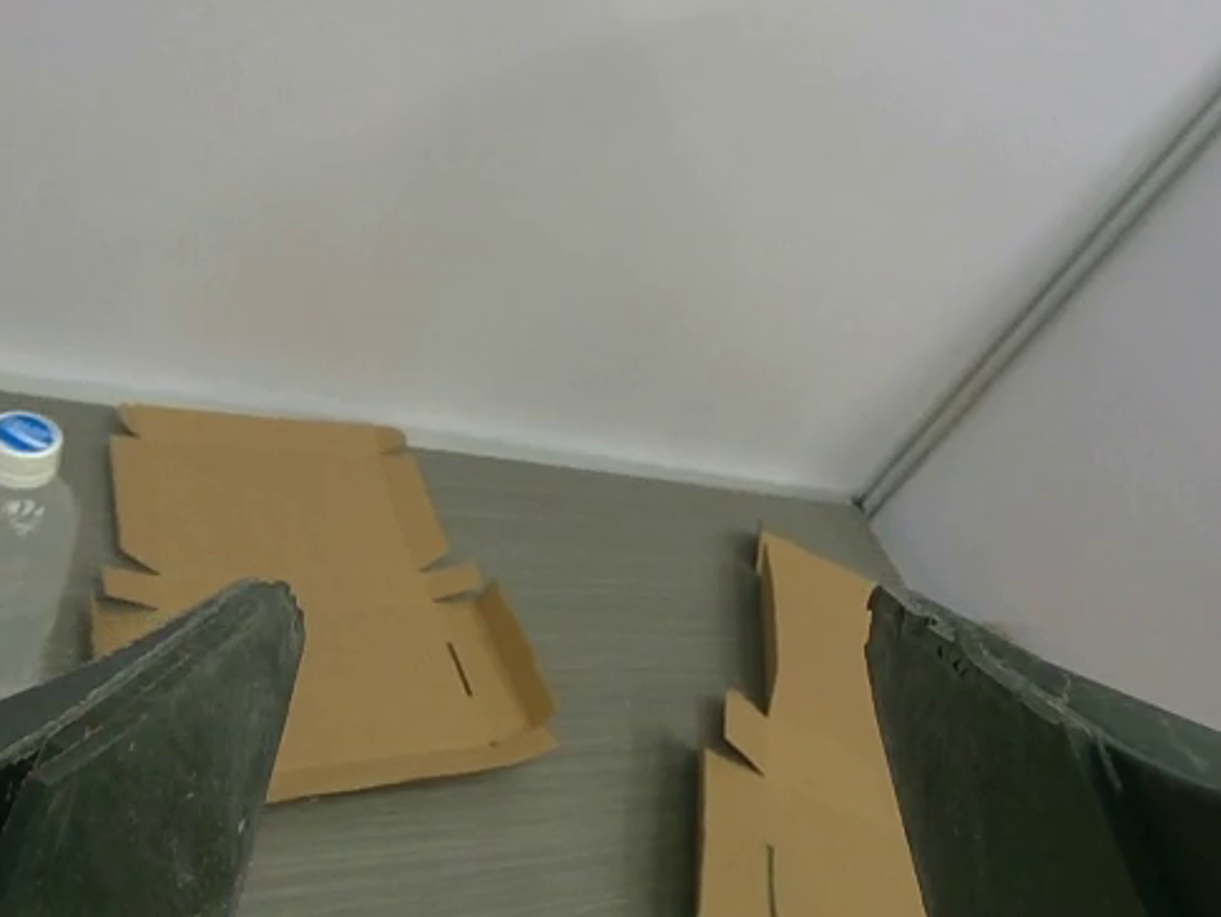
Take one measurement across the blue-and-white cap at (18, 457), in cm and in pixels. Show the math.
True span ≈ 3.3 cm
Edges: (11, 485), (31, 412)
Apparent span = √((31 - 11)² + (485 - 412)²) = 76 px
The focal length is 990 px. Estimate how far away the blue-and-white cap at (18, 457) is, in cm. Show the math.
Distance = focal length · true span / apparent span = 990 · 3.3 / 76 = 43.0 cm
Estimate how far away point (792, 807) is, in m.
0.772
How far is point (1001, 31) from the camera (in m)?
0.790
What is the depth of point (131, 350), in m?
0.762
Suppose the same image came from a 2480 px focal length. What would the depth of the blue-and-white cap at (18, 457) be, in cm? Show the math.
Distance = focal length · true span / apparent span = 2480 · 3.3 / 76 = 107.7 cm
